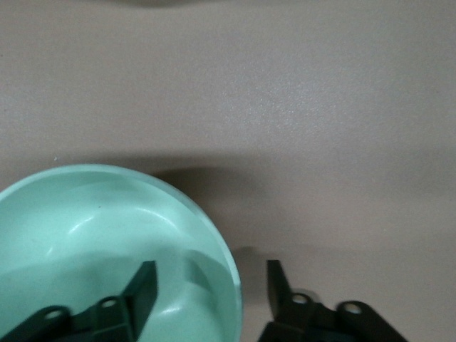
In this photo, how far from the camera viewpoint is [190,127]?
0.160 meters

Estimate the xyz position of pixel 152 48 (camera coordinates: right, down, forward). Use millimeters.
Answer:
(-44, -70, 155)

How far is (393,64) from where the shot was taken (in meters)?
0.158

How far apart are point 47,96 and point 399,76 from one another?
204mm

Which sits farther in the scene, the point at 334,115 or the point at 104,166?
the point at 334,115

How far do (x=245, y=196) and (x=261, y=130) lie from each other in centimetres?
4.0

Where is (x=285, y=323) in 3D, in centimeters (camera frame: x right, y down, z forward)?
(1.9, 5.1, 9.3)

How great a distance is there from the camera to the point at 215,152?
0.532 feet

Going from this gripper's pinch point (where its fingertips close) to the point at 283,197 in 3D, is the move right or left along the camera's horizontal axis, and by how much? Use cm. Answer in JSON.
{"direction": "right", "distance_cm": 4.3}

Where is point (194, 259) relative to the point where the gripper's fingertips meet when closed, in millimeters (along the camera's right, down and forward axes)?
(-10, -7, 1)

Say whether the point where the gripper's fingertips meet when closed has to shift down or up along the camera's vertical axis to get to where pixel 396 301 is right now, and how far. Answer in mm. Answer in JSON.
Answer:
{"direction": "down", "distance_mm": 23}

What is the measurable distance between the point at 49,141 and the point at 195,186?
8.9 cm

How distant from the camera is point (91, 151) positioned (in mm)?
161

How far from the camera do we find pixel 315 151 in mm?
163

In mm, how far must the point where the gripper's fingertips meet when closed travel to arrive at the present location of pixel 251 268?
25

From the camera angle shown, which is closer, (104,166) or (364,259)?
(104,166)

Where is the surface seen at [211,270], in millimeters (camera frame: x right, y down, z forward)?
(-10, 57, 160)

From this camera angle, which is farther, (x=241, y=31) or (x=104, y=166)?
(x=241, y=31)

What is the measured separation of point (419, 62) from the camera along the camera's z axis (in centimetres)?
15.8

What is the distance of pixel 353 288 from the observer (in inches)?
6.79

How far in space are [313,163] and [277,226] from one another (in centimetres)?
4.3

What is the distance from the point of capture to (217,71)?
157mm

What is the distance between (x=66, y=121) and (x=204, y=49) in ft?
0.294

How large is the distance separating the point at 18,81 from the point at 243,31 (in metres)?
0.131

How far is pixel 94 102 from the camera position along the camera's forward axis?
0.518 ft
